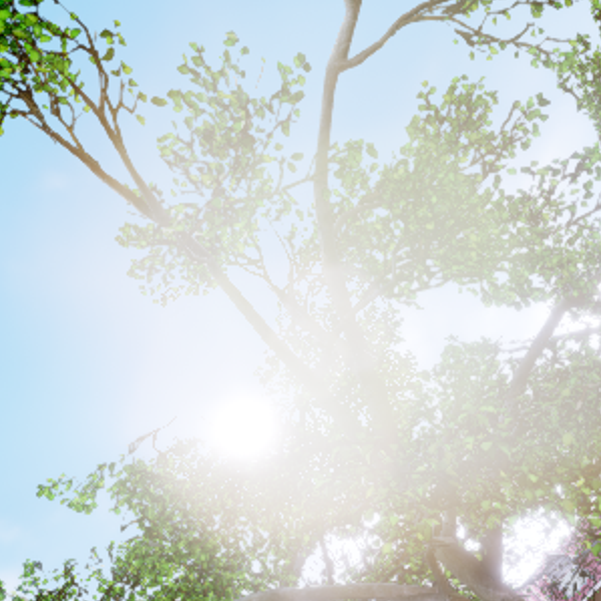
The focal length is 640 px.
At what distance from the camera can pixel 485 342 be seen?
23.2m

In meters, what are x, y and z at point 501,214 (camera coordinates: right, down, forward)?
(2.76, -1.14, 8.82)

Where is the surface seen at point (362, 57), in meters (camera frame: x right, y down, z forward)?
(0.90, -3.40, 9.35)

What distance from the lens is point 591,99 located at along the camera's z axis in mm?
14769

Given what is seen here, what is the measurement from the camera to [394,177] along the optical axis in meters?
9.22

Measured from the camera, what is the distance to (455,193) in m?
9.20

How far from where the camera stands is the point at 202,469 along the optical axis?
35.9 feet

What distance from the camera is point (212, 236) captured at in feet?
15.5

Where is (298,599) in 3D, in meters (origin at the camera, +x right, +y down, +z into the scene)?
(-0.01, 3.81, 7.88)

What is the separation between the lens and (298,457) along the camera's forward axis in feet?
34.8

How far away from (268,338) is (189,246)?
185 centimetres

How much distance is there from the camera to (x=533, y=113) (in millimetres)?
8508

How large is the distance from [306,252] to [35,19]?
23.0ft

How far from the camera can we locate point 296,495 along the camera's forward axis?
36.7ft
